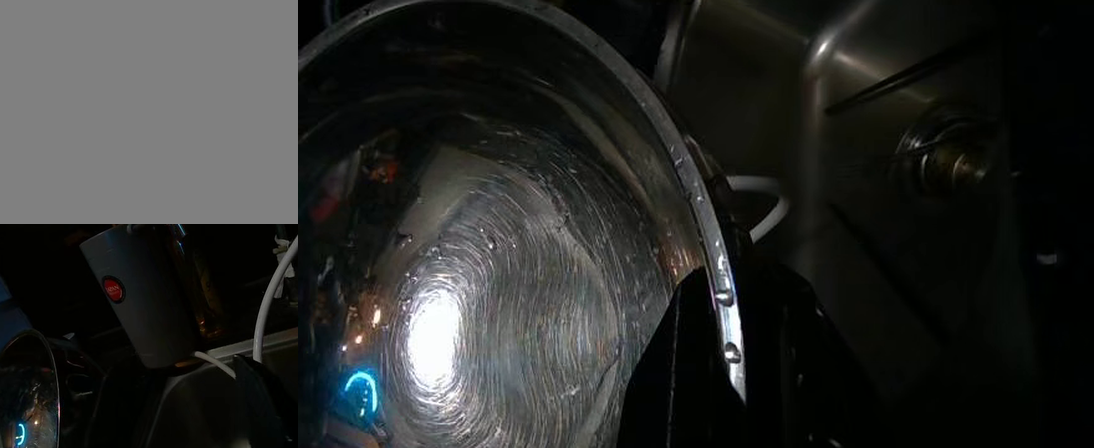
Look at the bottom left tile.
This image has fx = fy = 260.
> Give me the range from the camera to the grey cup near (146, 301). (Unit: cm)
41.0 cm from the camera.
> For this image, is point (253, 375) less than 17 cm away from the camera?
Yes.
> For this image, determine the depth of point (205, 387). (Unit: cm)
Depth: 44.7 cm.
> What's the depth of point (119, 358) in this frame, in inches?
Maybe 22.7 in.
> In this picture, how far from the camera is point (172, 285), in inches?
About 16.8 in.
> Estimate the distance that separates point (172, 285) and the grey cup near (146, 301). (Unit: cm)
That's roughly 5.8 cm.
